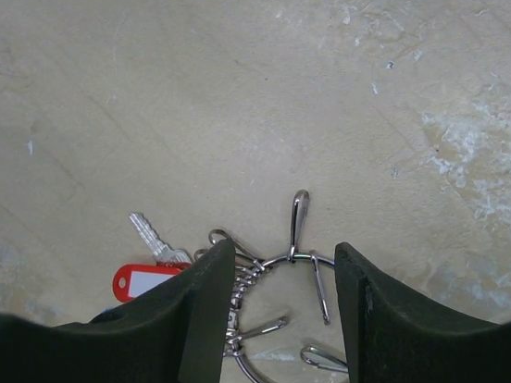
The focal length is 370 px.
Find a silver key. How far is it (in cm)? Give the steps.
Location: (163, 253)
Endpoints: (131, 222), (178, 262)
Span in the image = sqrt((178 - 131)^2 + (262 - 222)^2) = 62 px
Physical span ≈ 3.7 cm
Depth = focal length * physical span / span in the image = 370 * 3.7 / 62 = 22.1 cm
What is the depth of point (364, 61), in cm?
18.3
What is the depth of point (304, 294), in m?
0.197
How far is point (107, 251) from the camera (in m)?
0.217
